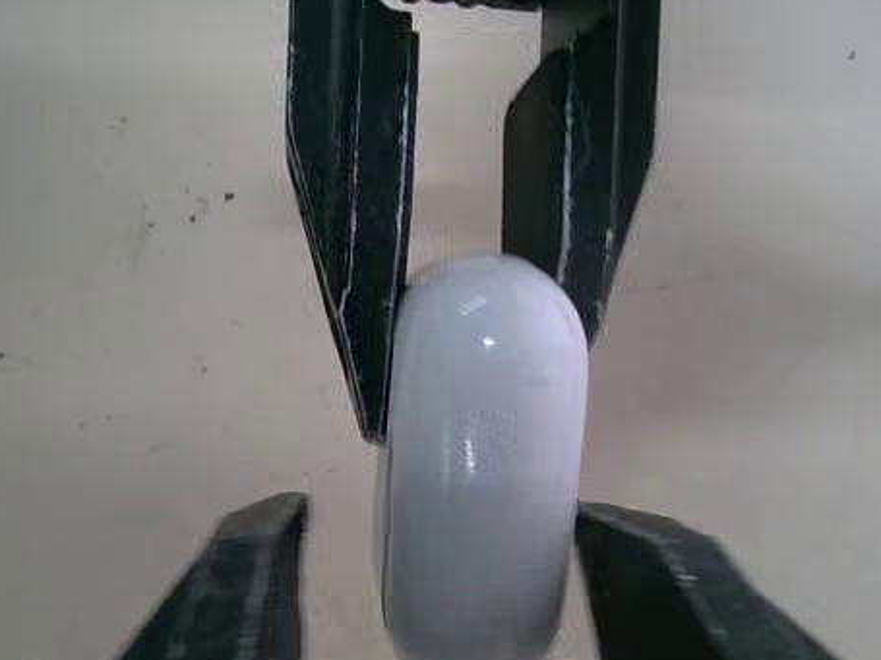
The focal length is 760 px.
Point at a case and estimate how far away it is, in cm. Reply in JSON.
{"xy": [483, 461], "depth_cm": 8.2}
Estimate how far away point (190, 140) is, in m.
0.17
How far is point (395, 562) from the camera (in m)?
0.09
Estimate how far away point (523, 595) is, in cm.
8.5
